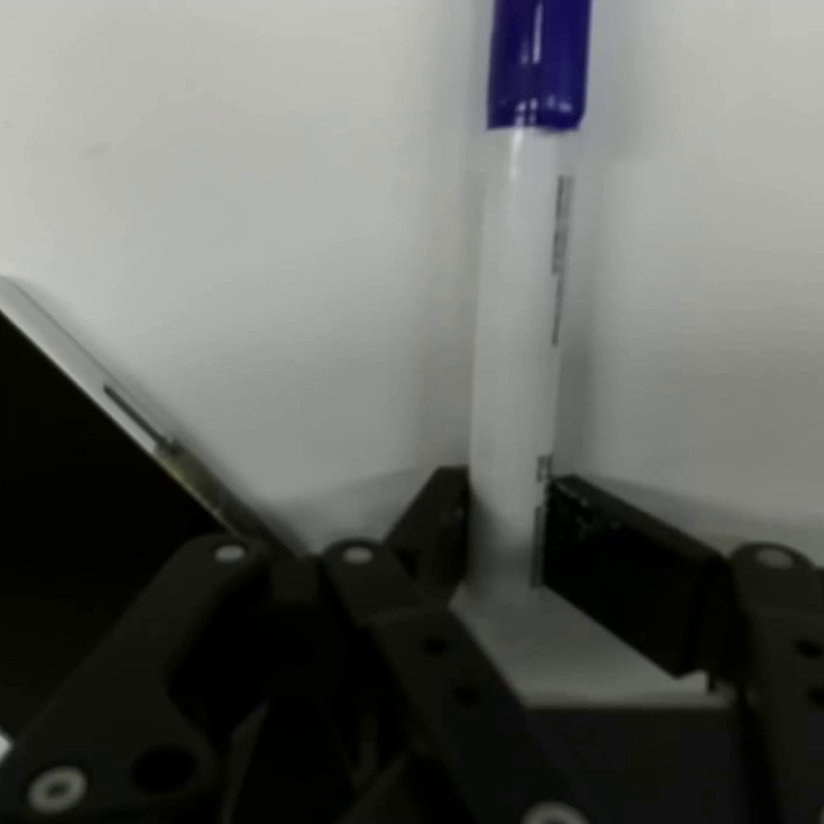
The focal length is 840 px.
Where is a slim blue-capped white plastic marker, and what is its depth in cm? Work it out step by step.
Location: (520, 335)
Opposite edges: (478, 292), (561, 298)
Size in pixels = sqrt((561 - 478)^2 + (298 - 292)^2) = 83 px
True size: about 1.4 cm
Distance from the camera = focal length * true size / size in pixels = 840 * 1.4 / 83 = 14.2 cm
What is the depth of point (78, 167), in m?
0.159
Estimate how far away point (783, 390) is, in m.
0.156
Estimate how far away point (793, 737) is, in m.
0.079
